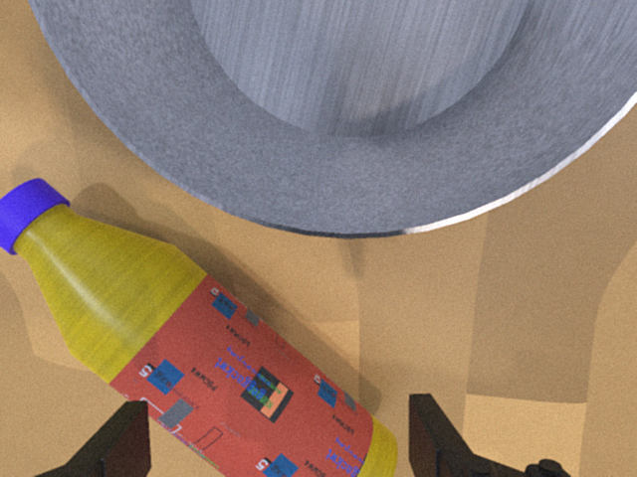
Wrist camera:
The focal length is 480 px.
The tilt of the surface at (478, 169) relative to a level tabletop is 76°.
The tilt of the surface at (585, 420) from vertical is 90°.
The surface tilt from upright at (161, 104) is 15°.
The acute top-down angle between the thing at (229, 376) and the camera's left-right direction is 43°.
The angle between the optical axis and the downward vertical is 18°.
